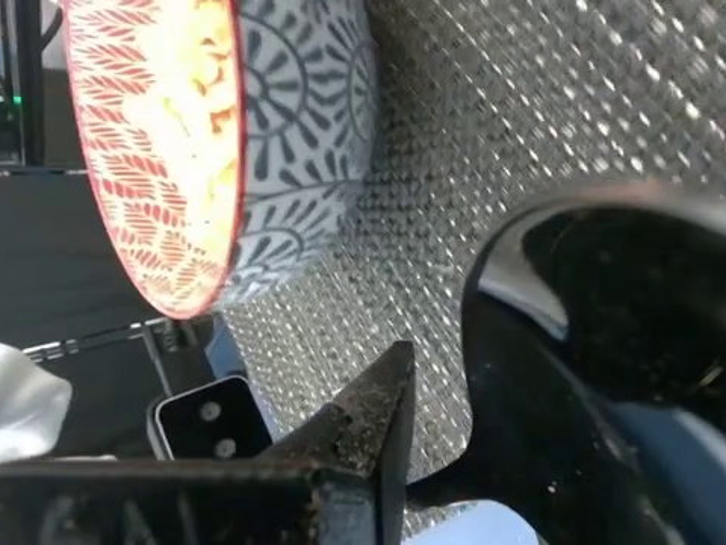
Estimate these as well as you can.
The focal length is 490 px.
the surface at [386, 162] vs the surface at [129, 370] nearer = the surface at [386, 162]
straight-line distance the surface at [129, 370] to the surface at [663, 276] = 225.3cm
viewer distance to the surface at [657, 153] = 8.3cm
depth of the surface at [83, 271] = 205.0cm
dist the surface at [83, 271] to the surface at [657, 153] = 228.6cm
